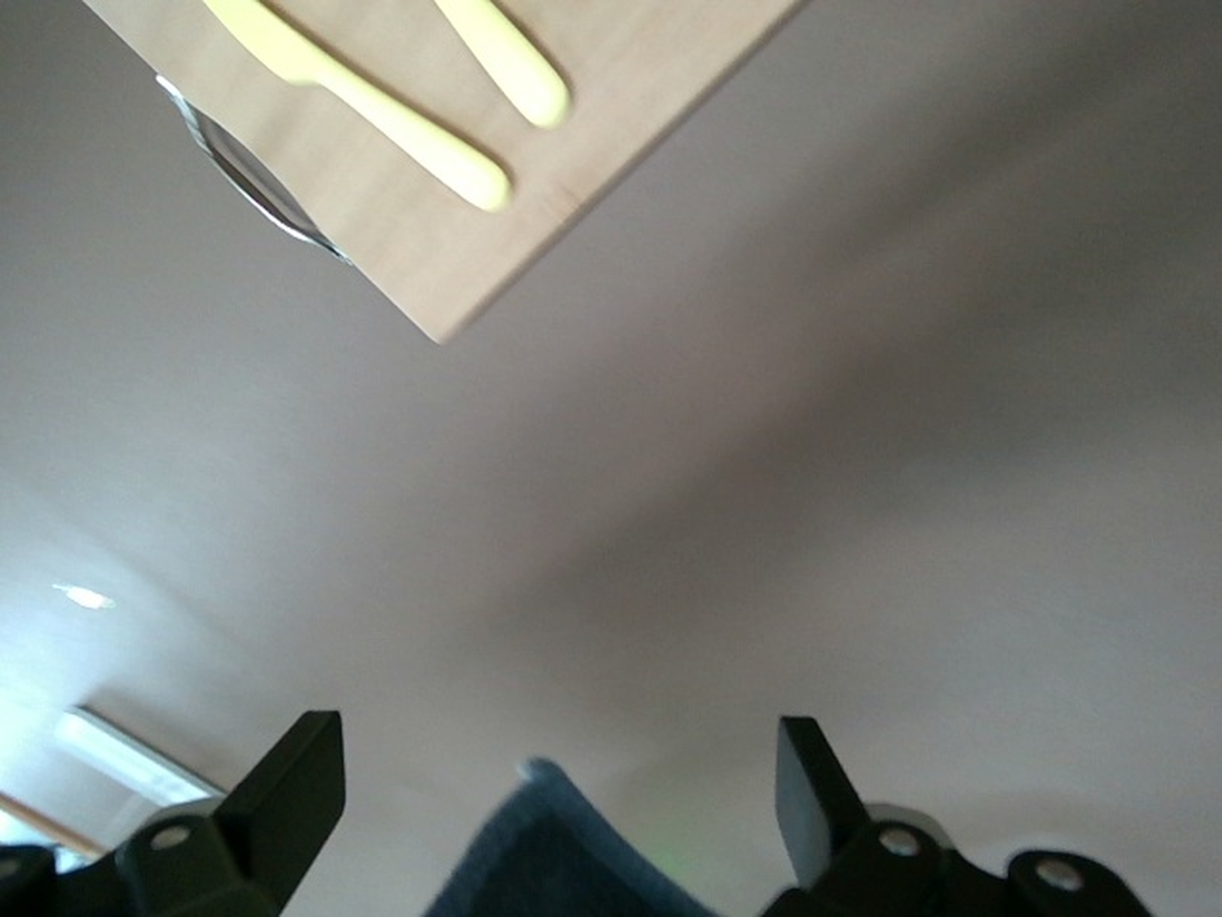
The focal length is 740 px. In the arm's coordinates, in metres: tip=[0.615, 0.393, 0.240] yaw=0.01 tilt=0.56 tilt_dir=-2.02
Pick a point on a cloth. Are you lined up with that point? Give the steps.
Cloth: at (554, 860)
Where the gripper would land: (721, 305)
Offset right in the image ≈ 0.005 m (measured parallel to the ground, though from here the point appears left of the landing spot)
Offset up in the image ≈ -0.007 m
Image right, in the arm's axes = (cos(yaw), sin(yaw)) = (cos(0.01), sin(0.01)) = (1.000, 0.010)
Image up, in the arm's axes = (-sin(yaw), cos(yaw)) = (-0.010, 1.000)
Move = offset right · image right + offset up · image up = 0.005 · (1.000, 0.010) + (-0.007) · (-0.010, 1.000) = (0.005, -0.007) m
Goal = tip + move = (0.615, 0.393) + (0.005, -0.007) = (0.620, 0.386) m
Length of the move = √(0.005² + (-0.007)²) = 0.009 m
Lined up (within 0.02 m)? 0.009 < 0.02, so yes
